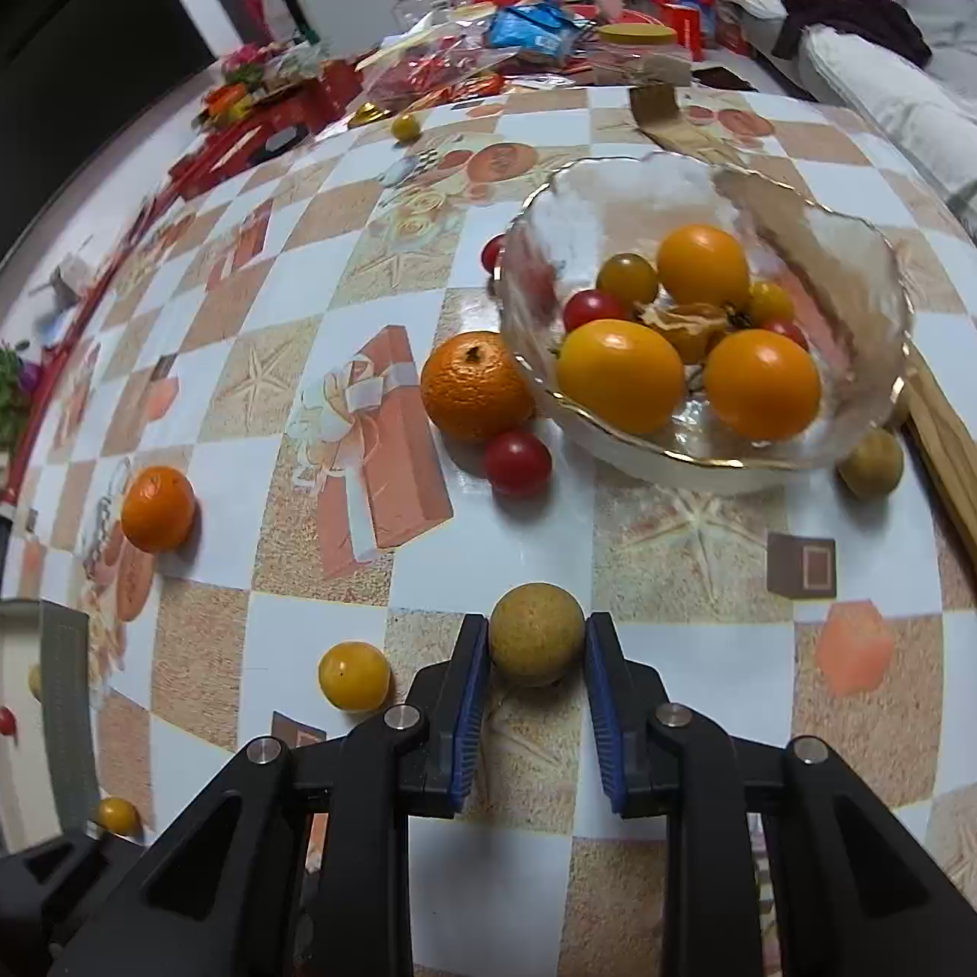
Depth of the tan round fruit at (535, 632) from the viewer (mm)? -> The tan round fruit at (535, 632) sits about 109 mm away.
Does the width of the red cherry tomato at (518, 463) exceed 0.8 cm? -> Yes.
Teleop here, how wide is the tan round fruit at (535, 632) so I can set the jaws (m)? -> Around 0.024 m across.
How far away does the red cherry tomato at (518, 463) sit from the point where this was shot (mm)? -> I'd say 134 mm.
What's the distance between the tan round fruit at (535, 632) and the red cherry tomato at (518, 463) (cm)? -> roughly 5.0 cm
